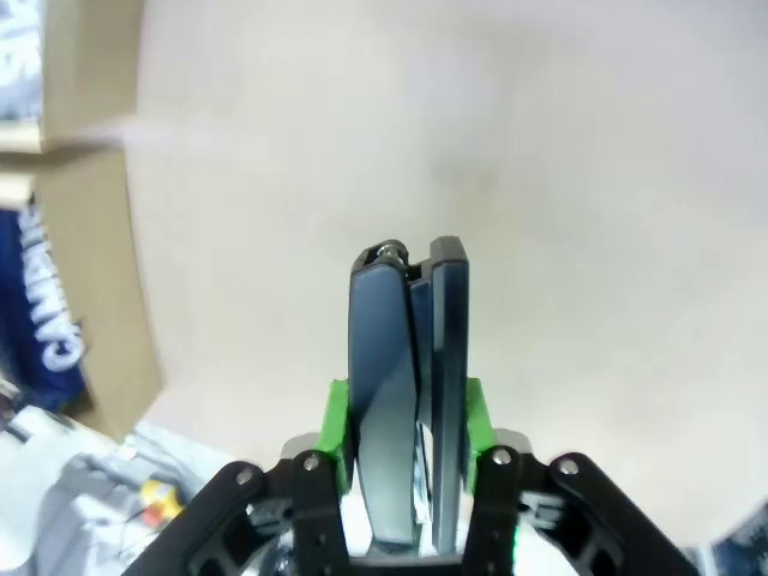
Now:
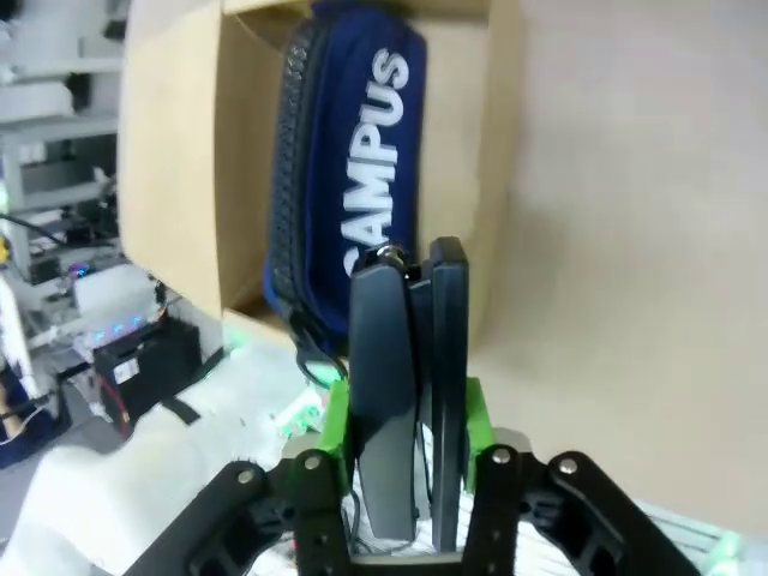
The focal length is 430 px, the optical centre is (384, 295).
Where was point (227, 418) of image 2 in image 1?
[51, 436]
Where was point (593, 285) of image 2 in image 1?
[219, 351]
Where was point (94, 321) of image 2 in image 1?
out of view
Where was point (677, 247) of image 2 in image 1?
[272, 324]
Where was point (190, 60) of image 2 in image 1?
out of view
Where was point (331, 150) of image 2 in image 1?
[11, 292]
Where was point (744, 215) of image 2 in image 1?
[328, 296]
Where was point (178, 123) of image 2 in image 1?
out of view
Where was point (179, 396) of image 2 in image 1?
[15, 424]
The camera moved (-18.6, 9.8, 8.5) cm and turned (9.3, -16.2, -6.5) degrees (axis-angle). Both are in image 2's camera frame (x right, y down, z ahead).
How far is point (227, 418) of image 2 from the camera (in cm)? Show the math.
Match in image 1: (51, 436)
Lens distortion: too large to triangulate
Depth ≈ 49.2 cm
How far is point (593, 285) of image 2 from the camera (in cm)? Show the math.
Match in image 1: (219, 351)
Lens distortion: too large to triangulate
Depth ≈ 26.5 cm
